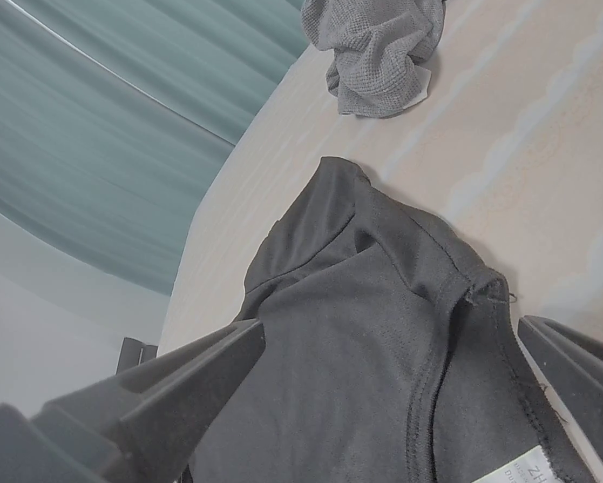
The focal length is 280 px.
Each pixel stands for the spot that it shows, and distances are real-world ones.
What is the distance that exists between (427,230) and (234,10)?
1454mm

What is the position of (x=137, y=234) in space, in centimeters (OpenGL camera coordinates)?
(-120.7, 1.1, -202.4)

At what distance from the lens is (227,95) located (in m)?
1.363

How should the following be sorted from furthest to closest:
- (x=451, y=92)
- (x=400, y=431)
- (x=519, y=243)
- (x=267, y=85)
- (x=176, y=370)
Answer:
(x=267, y=85) > (x=451, y=92) > (x=400, y=431) > (x=519, y=243) > (x=176, y=370)

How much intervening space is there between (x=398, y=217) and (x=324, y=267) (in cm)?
8.4

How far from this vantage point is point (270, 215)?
15.56 inches

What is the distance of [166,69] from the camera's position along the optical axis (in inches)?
49.17

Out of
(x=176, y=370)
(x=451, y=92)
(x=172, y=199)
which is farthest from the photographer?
(x=172, y=199)

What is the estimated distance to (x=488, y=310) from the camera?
0.098m

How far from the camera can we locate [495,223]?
4.44 inches

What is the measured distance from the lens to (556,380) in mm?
57

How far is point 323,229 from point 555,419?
0.190 m

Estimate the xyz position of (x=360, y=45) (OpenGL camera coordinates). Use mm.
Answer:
(40, 156, -186)

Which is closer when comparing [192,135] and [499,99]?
[499,99]

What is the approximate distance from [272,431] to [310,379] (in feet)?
0.213

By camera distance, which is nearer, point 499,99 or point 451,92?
point 499,99

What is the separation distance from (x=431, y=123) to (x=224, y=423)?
13.70 inches

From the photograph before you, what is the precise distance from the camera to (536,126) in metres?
0.101

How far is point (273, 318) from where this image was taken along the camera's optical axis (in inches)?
10.31

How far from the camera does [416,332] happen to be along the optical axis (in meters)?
0.132

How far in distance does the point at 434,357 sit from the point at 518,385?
1.63 inches

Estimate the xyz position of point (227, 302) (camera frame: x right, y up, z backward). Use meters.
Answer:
(-0.109, -0.090, -0.423)

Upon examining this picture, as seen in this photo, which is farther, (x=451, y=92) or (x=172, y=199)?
(x=172, y=199)
